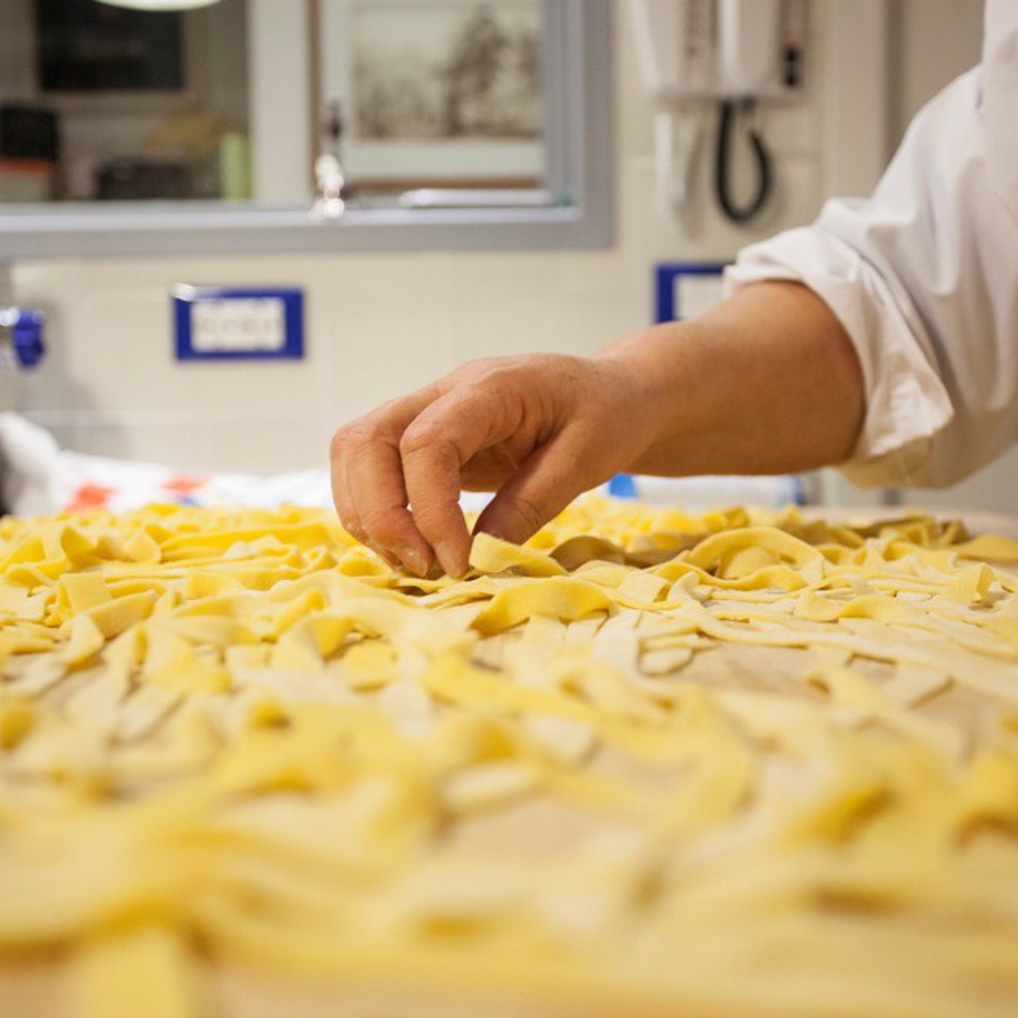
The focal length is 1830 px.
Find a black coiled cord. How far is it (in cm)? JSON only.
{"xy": [725, 162], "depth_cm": 255.7}
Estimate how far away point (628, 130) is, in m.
2.586
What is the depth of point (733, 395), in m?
1.494
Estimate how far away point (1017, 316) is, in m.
1.543
